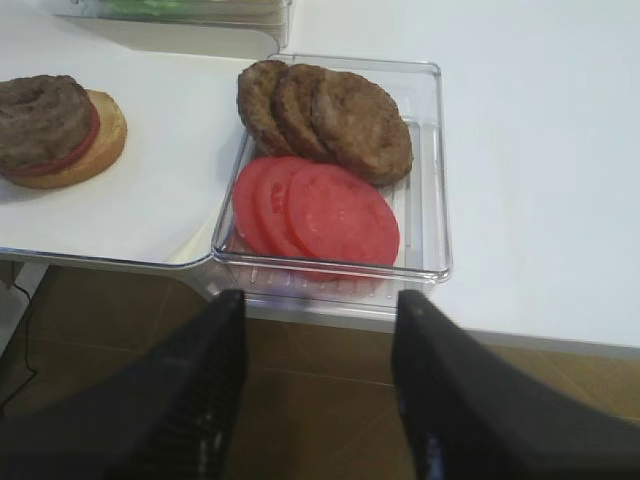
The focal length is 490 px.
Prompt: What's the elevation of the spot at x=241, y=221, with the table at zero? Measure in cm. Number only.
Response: 4.5

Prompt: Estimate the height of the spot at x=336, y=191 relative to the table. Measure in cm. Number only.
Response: 3.3

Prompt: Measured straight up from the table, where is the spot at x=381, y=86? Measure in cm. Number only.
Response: 3.0

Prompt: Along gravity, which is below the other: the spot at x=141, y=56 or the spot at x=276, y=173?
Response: spot at x=141, y=56

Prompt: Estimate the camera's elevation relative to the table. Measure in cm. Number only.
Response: 27.1

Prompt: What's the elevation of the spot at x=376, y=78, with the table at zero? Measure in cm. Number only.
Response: 3.5

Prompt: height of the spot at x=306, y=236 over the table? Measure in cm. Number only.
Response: 4.0

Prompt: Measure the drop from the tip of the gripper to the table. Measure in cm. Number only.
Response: 15.8

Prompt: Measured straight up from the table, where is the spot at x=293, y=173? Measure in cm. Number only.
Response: 4.4

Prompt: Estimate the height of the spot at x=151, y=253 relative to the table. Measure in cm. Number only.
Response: 0.0

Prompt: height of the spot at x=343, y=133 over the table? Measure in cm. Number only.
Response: 5.0

